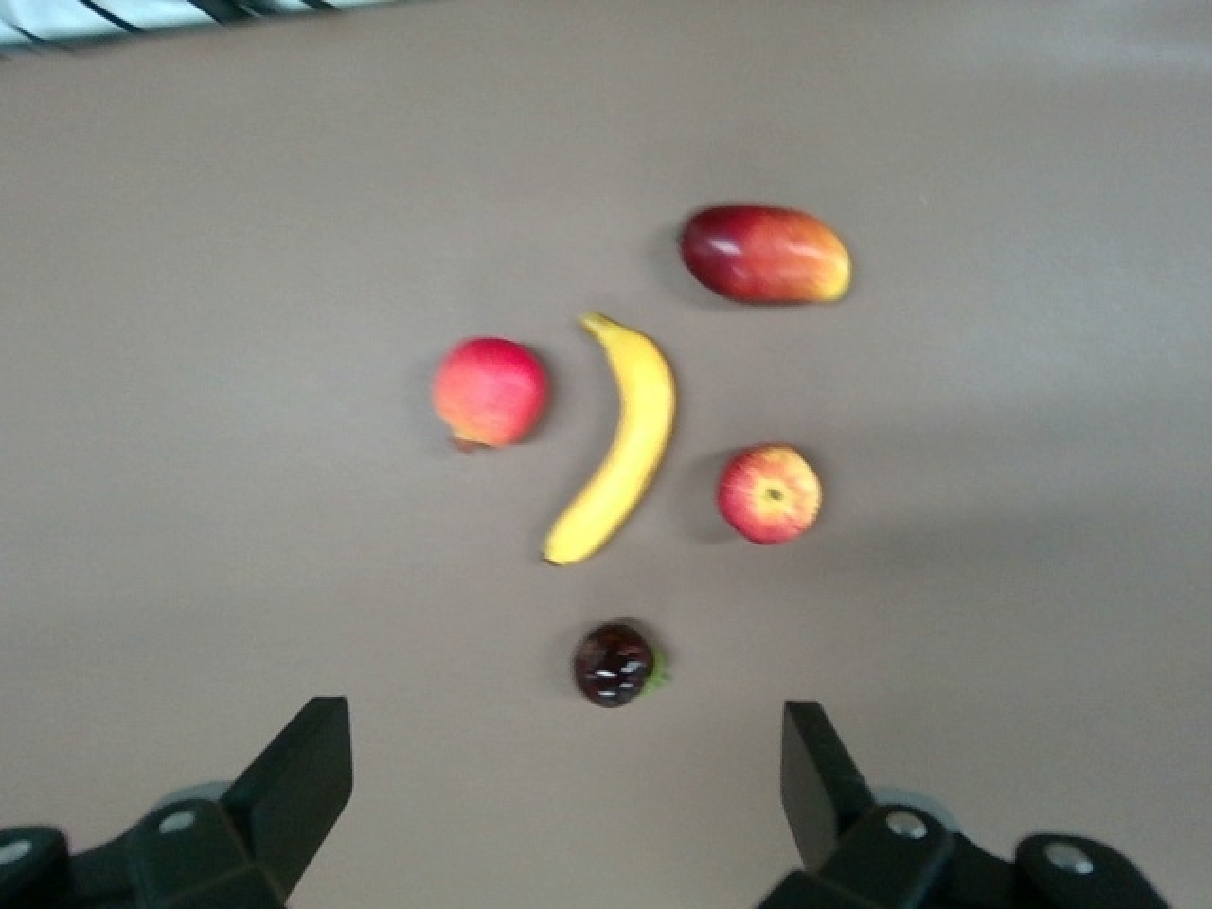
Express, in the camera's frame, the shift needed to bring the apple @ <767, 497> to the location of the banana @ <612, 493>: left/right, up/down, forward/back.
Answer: left 4.2 in, then up 0.1 in, then forward 1.3 in
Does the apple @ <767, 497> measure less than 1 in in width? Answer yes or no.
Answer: no
